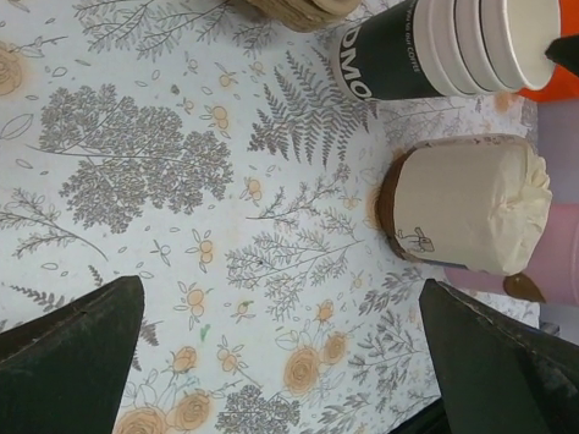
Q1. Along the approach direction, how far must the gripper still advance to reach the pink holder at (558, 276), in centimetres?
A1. Close to 17.7 centimetres.

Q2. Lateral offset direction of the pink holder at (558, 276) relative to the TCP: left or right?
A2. Should be right.

